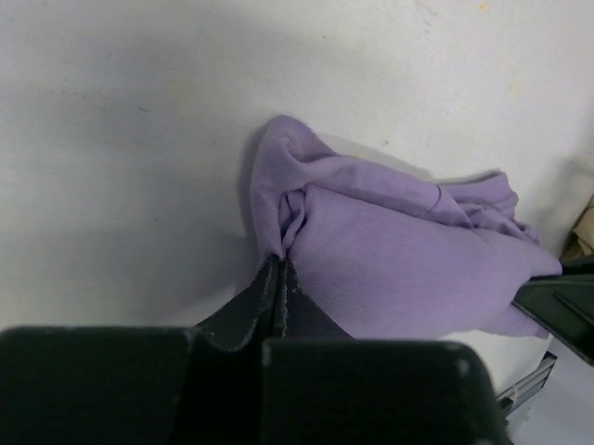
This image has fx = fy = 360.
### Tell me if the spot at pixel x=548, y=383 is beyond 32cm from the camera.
Yes

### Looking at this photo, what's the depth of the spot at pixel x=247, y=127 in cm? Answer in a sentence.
The camera sees the spot at pixel x=247, y=127 at a depth of 14.0cm.

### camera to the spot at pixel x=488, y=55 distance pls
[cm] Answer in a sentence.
The spot at pixel x=488, y=55 sits 21.2cm from the camera.

